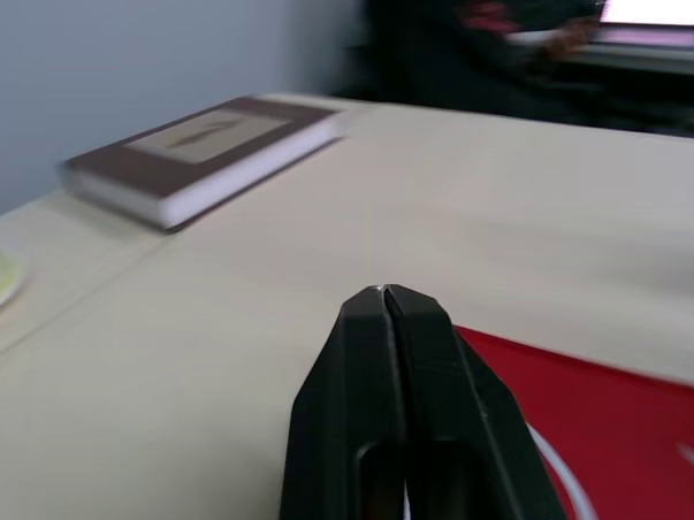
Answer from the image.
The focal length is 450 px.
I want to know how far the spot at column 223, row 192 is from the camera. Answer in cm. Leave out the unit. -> 43.4
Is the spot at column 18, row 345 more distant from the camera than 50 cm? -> nope
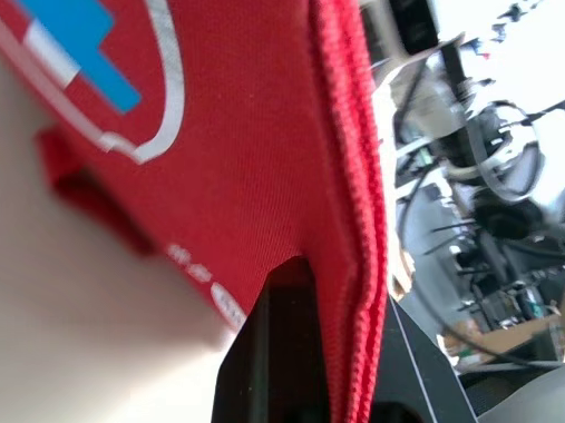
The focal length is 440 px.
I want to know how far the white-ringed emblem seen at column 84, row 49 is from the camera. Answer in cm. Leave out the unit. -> 10.8
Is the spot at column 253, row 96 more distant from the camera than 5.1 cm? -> yep
